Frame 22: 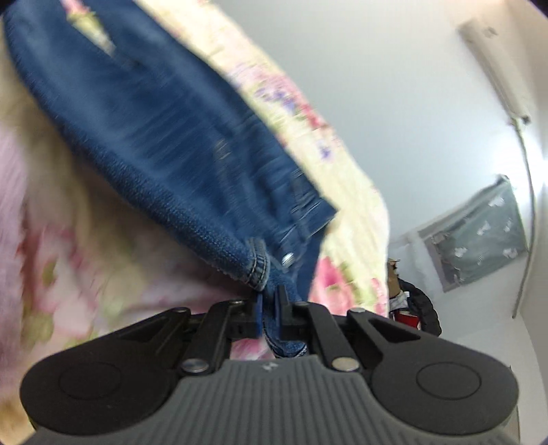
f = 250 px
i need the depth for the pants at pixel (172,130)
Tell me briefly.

Somewhere near 10 inches.

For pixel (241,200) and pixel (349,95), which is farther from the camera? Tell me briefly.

Pixel (349,95) is more distant.

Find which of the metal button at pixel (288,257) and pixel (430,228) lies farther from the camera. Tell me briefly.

That's pixel (430,228).

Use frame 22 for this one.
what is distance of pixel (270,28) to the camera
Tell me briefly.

The camera is 67 inches from pixel (270,28).

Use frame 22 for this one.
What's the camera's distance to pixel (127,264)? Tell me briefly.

Somewhere near 7 inches.

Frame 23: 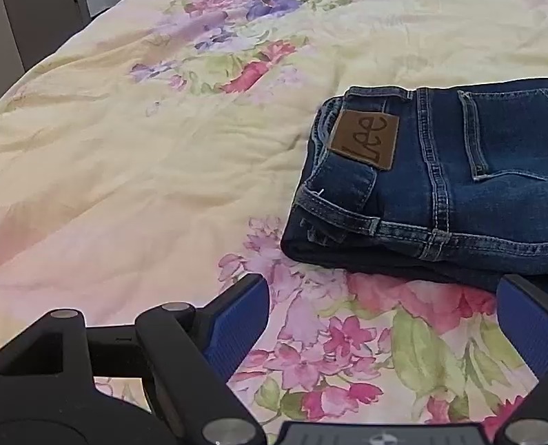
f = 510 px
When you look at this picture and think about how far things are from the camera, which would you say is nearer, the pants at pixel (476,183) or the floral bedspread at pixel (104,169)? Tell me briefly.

The pants, I think.

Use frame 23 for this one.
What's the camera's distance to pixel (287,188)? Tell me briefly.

I'd estimate 16 inches.

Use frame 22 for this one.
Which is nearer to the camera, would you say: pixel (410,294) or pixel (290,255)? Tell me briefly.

That's pixel (290,255).

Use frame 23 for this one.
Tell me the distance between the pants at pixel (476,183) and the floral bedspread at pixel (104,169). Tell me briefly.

It comes to 13 inches.

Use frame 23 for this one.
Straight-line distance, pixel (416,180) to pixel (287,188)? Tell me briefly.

Just about 4 inches.

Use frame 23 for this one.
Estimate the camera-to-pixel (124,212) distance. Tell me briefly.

Pixel (124,212) sits about 16 inches away.

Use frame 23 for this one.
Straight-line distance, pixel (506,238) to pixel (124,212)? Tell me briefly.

~11 inches

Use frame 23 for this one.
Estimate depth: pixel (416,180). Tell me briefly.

Maybe 14 inches.

